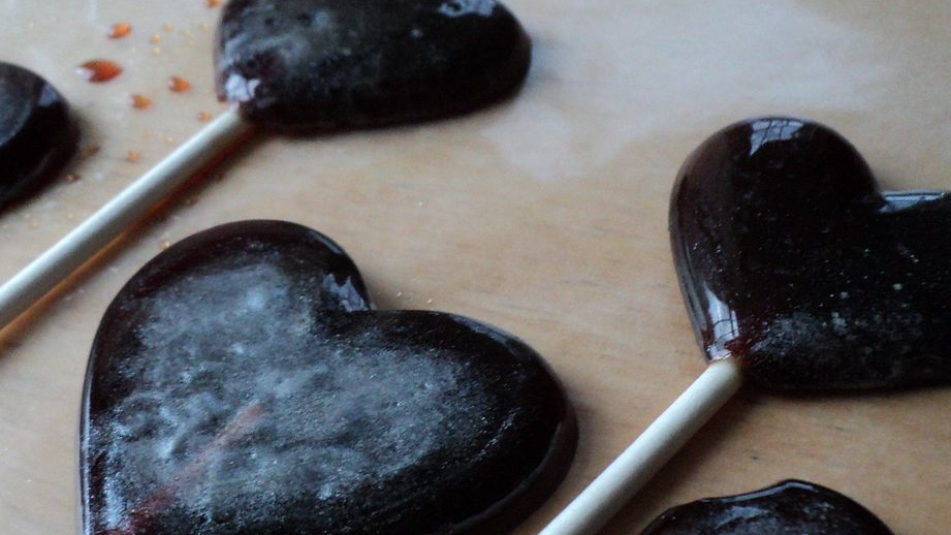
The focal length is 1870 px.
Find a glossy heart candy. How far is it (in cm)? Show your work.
Position in the image: (299, 427)
Edge pixels: (85, 427), (571, 431)
Apparent span = sqrt((571 - 85)^2 + (431 - 427)^2) = 486 px
Real span ≈ 4.7 cm
Distance = focal length * real span / apparent span = 1870 * 4.7 / 486 = 18.1 cm
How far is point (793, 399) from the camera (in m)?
0.188
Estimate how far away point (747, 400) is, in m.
0.189
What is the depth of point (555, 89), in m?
0.228
